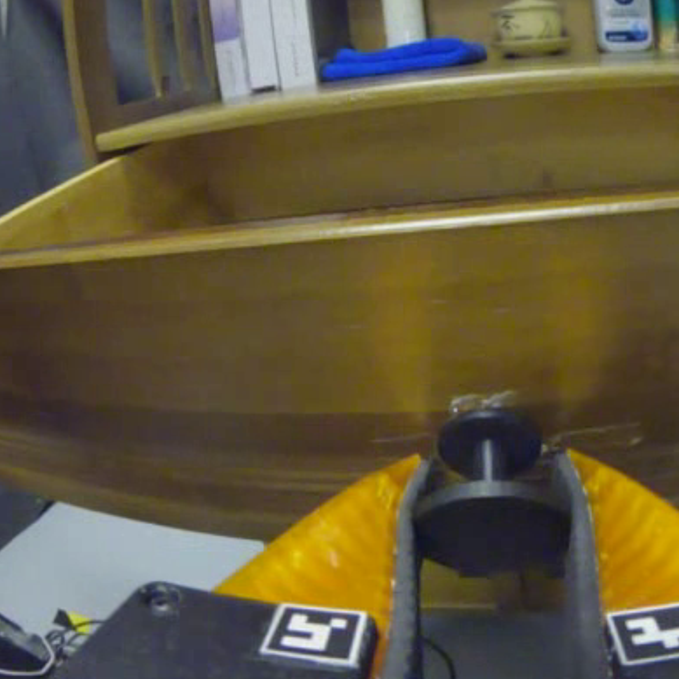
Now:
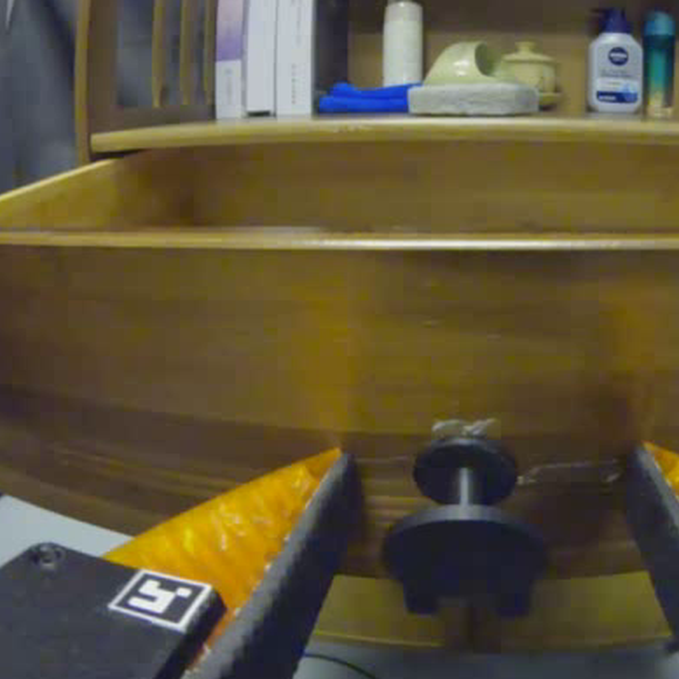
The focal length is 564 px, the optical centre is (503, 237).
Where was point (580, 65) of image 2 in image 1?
[586, 8]
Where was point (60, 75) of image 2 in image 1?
[61, 79]
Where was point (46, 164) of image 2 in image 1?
[63, 167]
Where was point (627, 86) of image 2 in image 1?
[636, 25]
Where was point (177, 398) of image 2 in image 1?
[217, 402]
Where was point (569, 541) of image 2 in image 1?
hidden
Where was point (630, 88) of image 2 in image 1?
[640, 26]
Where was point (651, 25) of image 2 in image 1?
out of view
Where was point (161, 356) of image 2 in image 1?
[196, 365]
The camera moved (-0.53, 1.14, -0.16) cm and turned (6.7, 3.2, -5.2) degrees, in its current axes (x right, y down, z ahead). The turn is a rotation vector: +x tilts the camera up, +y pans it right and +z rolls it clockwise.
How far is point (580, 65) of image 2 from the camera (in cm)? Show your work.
In image 1: (586, 8)
Lens distortion: too large to triangulate
Depth by eye ≈ 62.1 cm
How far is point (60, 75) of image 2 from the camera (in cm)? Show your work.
In image 1: (61, 79)
Lens distortion: too large to triangulate
Depth by eye ≈ 76.2 cm
